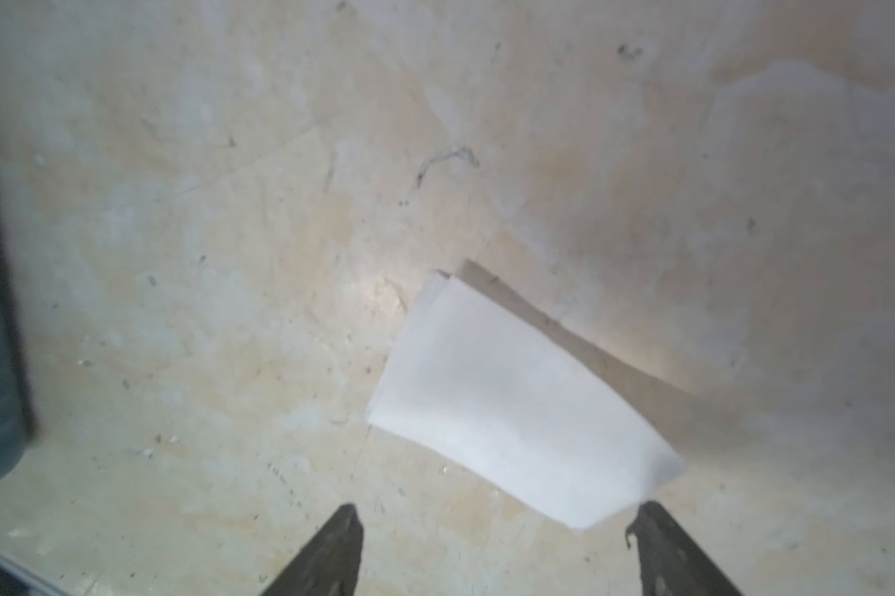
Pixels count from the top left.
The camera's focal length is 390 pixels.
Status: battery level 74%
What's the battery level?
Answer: The battery level is 74%.
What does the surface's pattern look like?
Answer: Mottled beige and grey with dark specks
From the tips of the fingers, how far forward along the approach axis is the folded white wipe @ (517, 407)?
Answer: Approx. 2.8 centimetres
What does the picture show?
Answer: A folded white piece of paper or cloth lies on a mottled, speckled beige surface, with two dark gripper fingertips at the bottom edge.
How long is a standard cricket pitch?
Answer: A standard cricket pitch is about 20 metres (22 yards) long.
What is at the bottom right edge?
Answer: It is the tip of a dark gripper finger.
